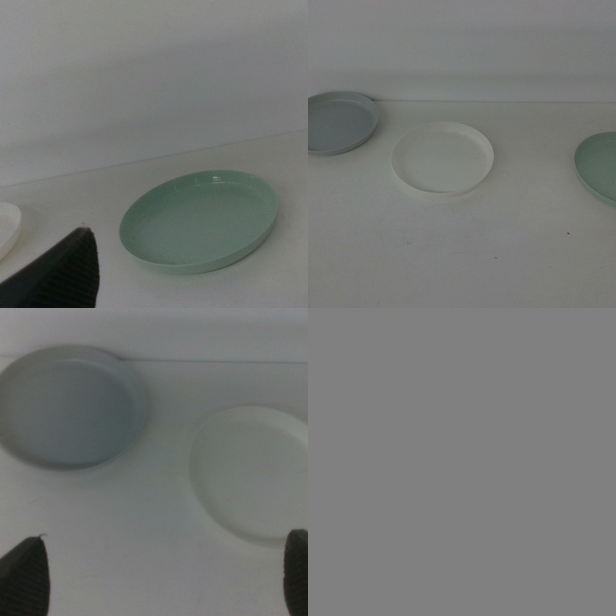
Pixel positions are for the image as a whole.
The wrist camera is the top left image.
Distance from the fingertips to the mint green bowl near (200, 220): 340 mm.
